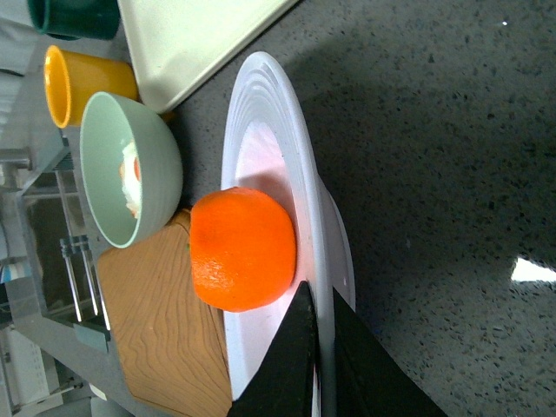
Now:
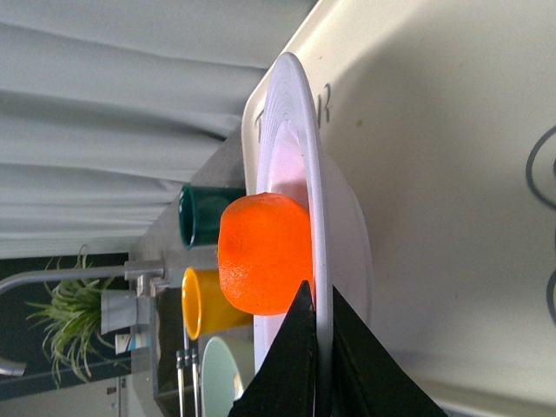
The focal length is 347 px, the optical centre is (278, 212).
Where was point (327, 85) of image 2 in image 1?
out of view
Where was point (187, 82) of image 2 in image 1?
out of view
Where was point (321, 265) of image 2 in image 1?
moved
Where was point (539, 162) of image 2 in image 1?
out of view
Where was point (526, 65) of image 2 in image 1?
out of view
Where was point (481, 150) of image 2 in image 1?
out of view
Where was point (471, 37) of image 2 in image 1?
out of view
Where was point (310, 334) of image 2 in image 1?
on the gripper
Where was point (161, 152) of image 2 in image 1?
out of view
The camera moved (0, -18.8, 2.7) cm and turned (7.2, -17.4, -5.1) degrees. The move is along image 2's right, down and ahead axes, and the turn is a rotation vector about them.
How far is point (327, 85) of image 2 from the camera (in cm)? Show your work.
Match in image 1: out of view, so can't triangulate
Depth by eye: about 25.6 cm
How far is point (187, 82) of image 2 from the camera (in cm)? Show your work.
Match in image 1: out of view, so can't triangulate
Depth by eye: about 32.3 cm
